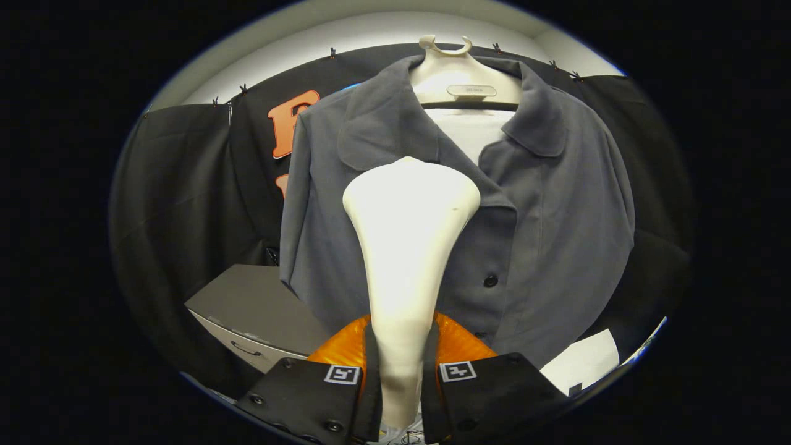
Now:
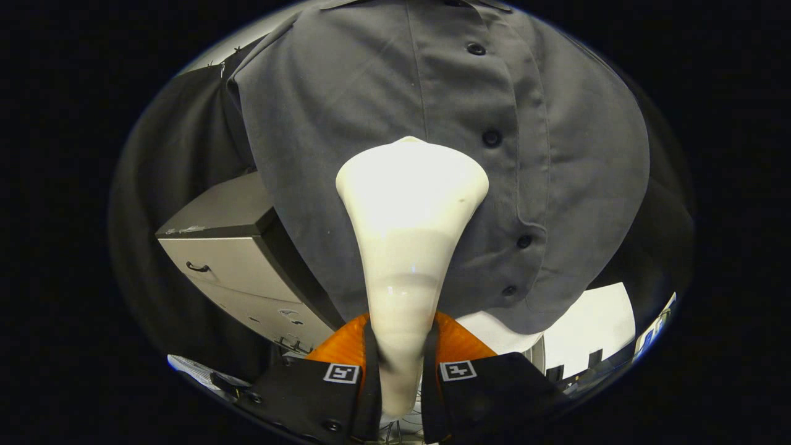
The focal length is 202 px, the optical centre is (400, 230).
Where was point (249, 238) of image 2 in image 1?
hidden
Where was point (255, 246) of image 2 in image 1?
hidden
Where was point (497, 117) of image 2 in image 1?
[487, 323]
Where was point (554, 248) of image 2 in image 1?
hidden
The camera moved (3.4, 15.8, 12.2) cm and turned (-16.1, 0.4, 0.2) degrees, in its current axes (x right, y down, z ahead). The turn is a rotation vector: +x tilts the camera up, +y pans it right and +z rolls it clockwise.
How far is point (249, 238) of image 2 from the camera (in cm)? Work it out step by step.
In image 1: hidden, so can't triangulate
Estimated depth ≈ 18.6 cm
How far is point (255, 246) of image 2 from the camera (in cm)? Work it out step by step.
In image 1: hidden, so can't triangulate
Estimated depth ≈ 19.4 cm
